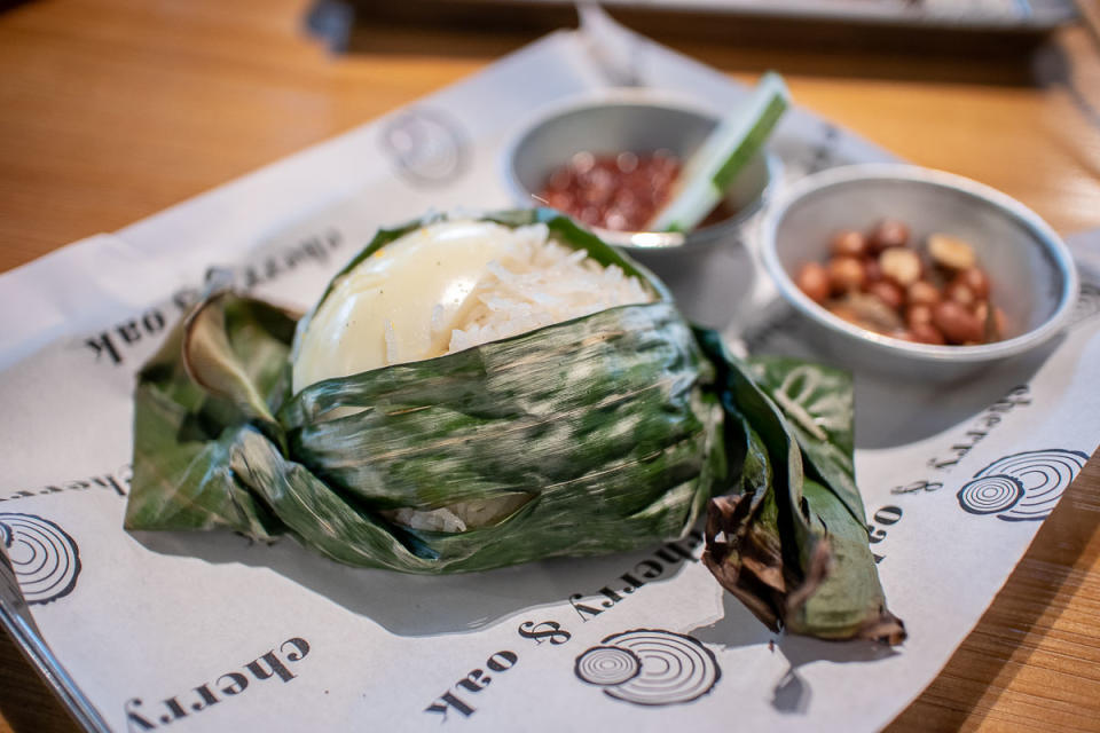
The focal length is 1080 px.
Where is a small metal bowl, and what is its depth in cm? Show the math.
Position in the image: (926, 212)
Edges: (761, 223), (1075, 294)
Size in the image = sqrt((1075 - 761)^2 + (294 - 223)^2) = 322 px
Physical size: about 9.0 cm
Distance from the camera = focal length * physical size / size in the image = 1080 * 9.0 / 322 = 30.2 cm
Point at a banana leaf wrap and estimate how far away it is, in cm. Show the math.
Position in the image: (509, 433)
Edges: (136, 404), (853, 490)
Size in the image = sqrt((853 - 136)^2 + (490 - 404)^2) = 722 px
Physical size: about 15.8 cm
Distance from the camera = focal length * physical size / size in the image = 1080 * 15.8 / 722 = 23.6 cm
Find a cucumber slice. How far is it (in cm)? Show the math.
Position in the image: (723, 156)
Edges: (665, 230), (783, 81)
Size in the image = sqrt((783 - 665)^2 + (230 - 81)^2) = 190 px
Physical size: about 5.6 cm
Distance from the camera = focal length * physical size / size in the image = 1080 * 5.6 / 190 = 31.8 cm
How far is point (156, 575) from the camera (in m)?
0.24
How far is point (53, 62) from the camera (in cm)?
40.7
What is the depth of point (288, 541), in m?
0.25
